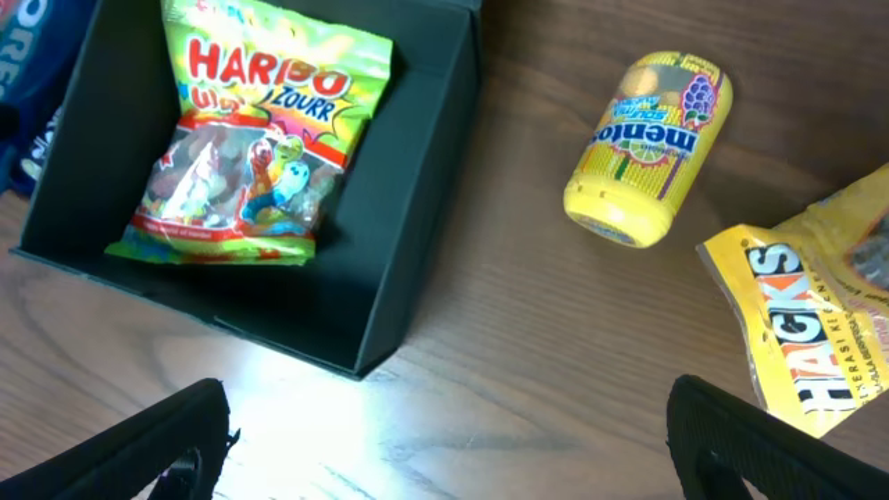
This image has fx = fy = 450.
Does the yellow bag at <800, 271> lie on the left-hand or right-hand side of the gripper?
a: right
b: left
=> a
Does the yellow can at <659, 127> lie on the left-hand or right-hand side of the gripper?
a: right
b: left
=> a
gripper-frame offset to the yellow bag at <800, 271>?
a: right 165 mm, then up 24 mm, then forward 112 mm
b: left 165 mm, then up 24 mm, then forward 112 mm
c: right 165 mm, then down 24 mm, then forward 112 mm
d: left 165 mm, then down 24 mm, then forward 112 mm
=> c
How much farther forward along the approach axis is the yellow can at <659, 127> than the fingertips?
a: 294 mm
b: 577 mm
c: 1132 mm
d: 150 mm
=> d
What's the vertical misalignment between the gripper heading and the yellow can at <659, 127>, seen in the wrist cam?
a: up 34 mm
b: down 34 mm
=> a
